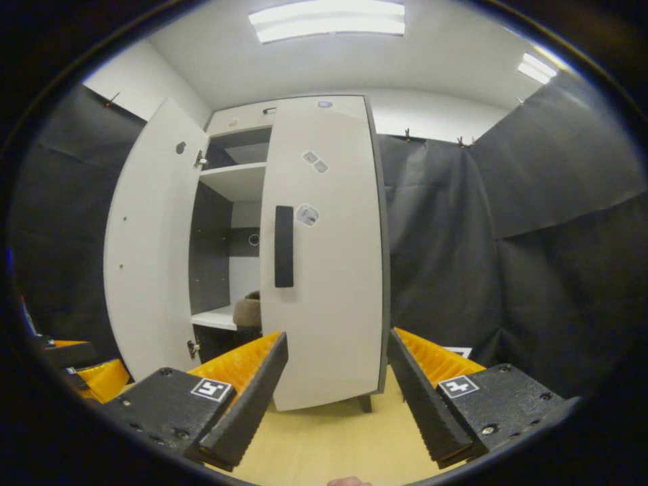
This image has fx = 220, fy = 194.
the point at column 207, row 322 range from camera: 44.2 cm
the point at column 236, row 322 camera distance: 40.4 cm
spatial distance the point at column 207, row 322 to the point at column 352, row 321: 34.8 cm
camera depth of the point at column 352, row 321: 42.1 cm
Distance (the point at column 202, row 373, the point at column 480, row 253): 120.8 cm
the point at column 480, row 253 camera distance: 90.7 cm
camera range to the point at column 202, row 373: 7.9 cm
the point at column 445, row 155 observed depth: 103.2 cm
